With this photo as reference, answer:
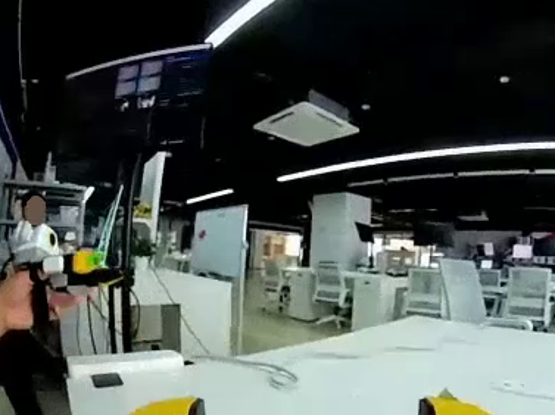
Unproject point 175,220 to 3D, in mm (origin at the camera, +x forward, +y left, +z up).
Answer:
(5023, 1703, -167)

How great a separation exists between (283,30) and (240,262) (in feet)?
6.379

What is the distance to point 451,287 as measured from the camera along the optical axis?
124.4 centimetres

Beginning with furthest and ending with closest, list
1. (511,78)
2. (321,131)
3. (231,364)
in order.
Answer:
(321,131)
(511,78)
(231,364)

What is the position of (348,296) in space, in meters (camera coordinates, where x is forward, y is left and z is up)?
(3.821, -0.910, -1.144)

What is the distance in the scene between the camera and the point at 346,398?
1.301 feet

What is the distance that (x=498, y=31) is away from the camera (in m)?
1.673

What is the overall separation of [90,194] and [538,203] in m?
7.182

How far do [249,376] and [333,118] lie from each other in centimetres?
309.9

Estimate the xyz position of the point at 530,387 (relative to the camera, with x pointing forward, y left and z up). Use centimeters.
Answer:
(34.0, -44.7, -30.1)

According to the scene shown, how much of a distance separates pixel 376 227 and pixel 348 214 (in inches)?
23.13

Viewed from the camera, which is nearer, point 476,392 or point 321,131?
point 476,392

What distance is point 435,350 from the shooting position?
24.71 inches

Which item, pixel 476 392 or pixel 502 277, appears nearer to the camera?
pixel 476 392

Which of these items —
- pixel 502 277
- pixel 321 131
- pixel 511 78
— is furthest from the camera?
pixel 502 277

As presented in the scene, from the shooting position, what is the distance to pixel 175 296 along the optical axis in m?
1.871

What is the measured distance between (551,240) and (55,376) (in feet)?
20.256

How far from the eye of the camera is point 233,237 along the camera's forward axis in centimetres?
255.6

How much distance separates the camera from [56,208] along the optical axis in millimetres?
3764

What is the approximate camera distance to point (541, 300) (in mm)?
1977

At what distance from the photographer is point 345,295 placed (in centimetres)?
377.7

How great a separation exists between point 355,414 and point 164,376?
0.317 meters

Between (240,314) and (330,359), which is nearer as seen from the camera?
(330,359)
